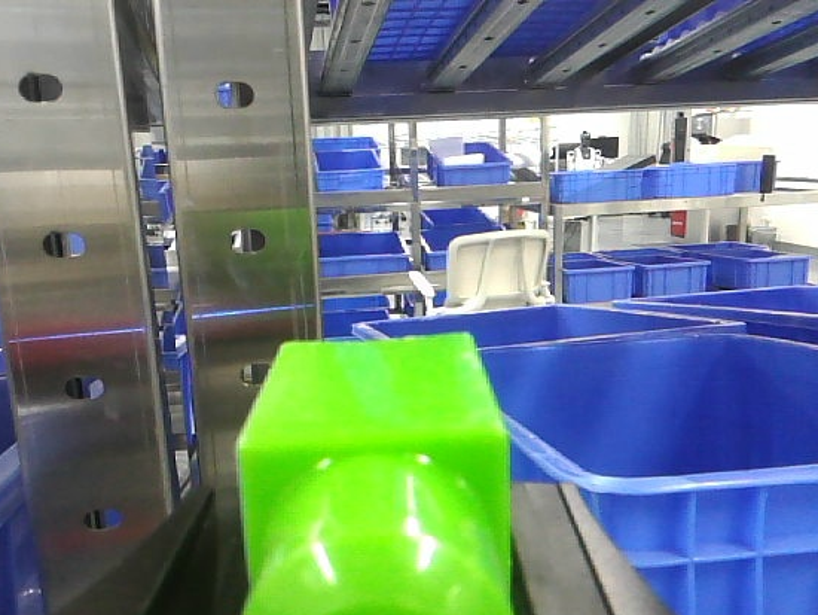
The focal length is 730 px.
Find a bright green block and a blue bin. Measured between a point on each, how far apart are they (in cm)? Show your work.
Bright green block: at (377, 432), depth ≈ 8.6 cm
Blue bin: at (687, 448), depth ≈ 68.8 cm
Gap across the image ≈ 31.1 cm
Depth gap = 68.8 − 8.6 = 60.2 cm
Straight-line distance = √(gap across the image² + depth gap²) = √(31.1² + 60.2²) = 67.8 cm
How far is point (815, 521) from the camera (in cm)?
27.3
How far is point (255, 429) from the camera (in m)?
0.09
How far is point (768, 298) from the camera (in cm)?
111.9
